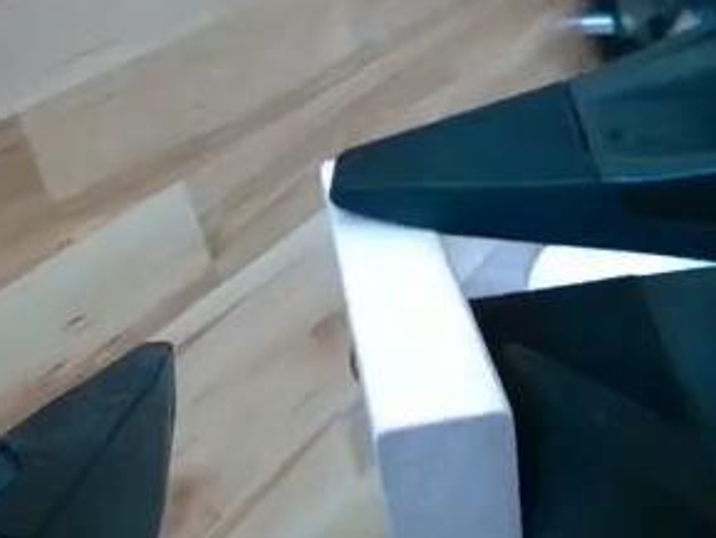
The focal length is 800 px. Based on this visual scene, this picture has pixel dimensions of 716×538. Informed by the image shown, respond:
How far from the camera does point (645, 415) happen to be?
88mm

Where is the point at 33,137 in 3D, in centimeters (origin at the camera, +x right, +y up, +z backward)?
(-9.4, 3.8, -22.4)

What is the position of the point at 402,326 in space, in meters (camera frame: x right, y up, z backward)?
(0.005, -0.007, -0.101)

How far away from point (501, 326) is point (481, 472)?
4.5 cm

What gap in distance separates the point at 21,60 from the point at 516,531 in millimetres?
189

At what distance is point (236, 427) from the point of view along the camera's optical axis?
1.011 ft

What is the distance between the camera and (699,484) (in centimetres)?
7.3

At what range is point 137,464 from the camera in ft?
0.270

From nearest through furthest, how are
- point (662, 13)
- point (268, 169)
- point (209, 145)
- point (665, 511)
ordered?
1. point (665, 511)
2. point (209, 145)
3. point (268, 169)
4. point (662, 13)

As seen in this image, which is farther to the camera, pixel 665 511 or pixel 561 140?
pixel 561 140

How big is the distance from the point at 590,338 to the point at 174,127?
17.2 centimetres

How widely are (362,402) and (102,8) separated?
0.688 feet

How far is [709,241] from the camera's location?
0.377ft

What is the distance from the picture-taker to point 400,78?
0.360 m

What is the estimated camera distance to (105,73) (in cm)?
24.0

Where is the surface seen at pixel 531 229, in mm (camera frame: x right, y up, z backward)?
(25, 6, -119)

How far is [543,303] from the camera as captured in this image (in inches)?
5.35

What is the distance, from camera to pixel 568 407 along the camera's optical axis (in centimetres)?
9.0

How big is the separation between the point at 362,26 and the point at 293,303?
119 mm

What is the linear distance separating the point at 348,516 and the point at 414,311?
29.1 cm

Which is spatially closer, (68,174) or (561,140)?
(561,140)

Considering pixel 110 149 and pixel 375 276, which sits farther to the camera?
pixel 110 149

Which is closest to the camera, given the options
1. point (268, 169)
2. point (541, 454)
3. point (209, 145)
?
point (541, 454)
